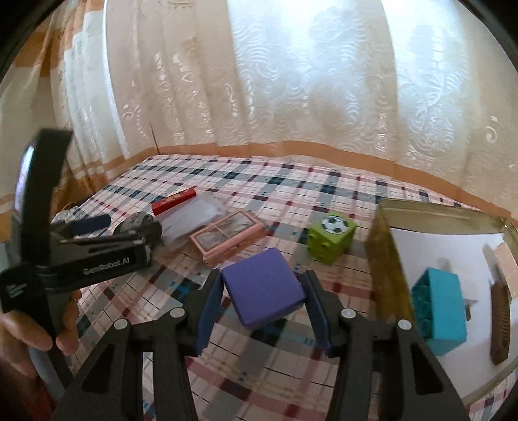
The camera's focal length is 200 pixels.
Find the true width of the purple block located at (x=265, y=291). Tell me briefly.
It's about 37 mm across.

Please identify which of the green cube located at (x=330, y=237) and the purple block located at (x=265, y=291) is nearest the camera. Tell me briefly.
The purple block is nearer the lens.

